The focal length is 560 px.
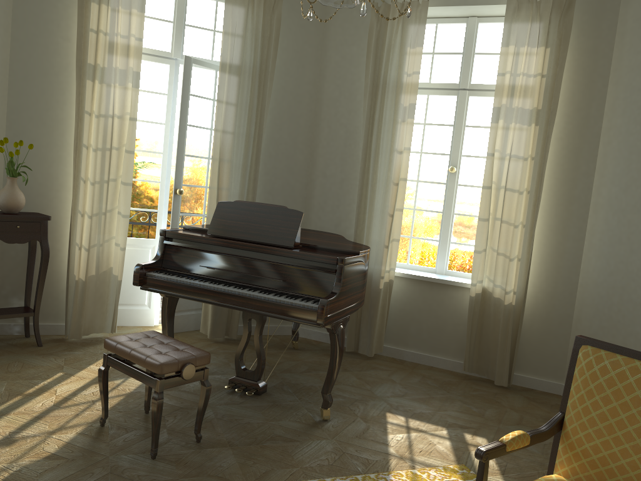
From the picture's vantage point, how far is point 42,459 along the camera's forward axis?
2.96 metres

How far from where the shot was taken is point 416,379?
4924mm

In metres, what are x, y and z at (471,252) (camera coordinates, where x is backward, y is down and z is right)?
(-5.51, 0.11, 1.49)

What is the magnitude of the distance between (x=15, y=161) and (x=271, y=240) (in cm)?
258

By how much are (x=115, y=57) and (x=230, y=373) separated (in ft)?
9.53

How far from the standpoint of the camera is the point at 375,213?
5.41 m

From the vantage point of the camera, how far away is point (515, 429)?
4.04 meters

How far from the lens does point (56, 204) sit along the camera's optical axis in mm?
4981

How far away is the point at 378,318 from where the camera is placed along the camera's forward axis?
211 inches

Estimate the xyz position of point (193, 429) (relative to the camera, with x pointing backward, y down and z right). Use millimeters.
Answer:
(-3498, 1189, -803)

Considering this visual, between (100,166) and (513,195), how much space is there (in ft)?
11.9

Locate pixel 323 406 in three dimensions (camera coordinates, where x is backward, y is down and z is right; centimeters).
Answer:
(-383, 115, 2)

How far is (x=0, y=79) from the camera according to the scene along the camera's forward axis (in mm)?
4663

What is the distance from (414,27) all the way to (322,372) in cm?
324

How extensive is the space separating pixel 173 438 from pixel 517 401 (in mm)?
2843

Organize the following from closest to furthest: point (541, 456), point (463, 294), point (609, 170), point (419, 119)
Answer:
point (541, 456) < point (609, 170) < point (463, 294) < point (419, 119)

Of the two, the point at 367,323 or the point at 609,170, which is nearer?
the point at 609,170

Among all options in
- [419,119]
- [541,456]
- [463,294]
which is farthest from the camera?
[419,119]

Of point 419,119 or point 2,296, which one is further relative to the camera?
point 419,119

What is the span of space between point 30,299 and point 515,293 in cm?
425

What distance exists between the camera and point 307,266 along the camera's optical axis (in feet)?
12.2

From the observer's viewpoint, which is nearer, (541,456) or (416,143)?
(541,456)

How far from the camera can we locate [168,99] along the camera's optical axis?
18.1 ft
